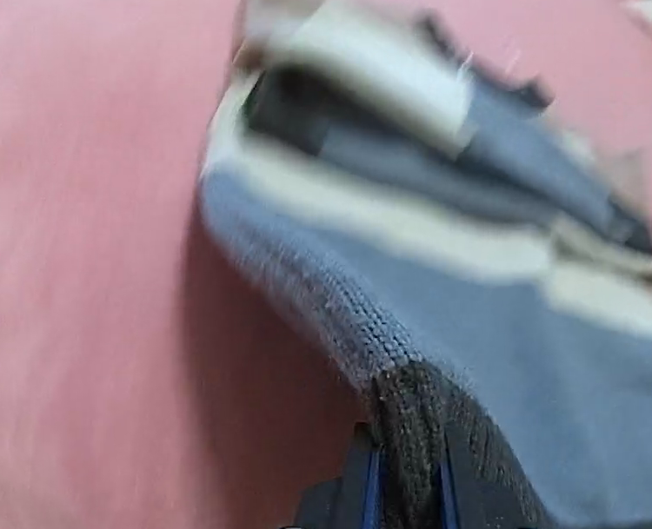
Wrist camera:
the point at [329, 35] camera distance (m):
0.348
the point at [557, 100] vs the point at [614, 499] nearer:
point at [614, 499]
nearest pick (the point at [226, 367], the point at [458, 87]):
point at [226, 367]
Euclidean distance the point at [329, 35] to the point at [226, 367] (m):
0.240
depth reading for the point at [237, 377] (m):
0.229
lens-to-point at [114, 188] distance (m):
0.251
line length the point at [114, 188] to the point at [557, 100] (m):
0.510
